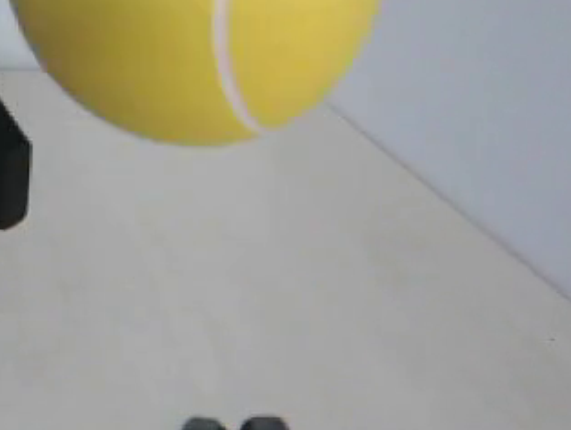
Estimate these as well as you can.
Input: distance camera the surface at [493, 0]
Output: 23.9 inches
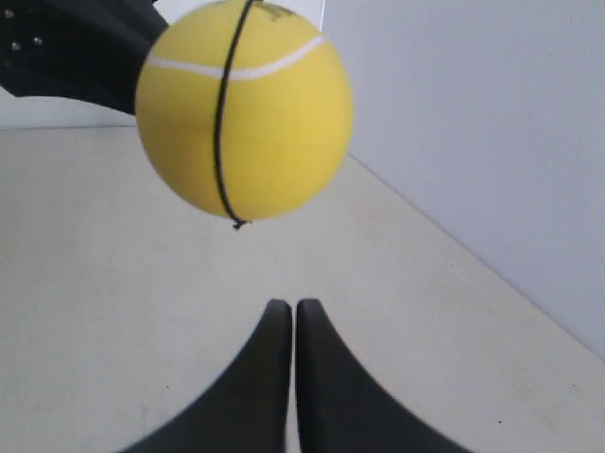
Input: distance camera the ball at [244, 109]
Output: 4.2 inches
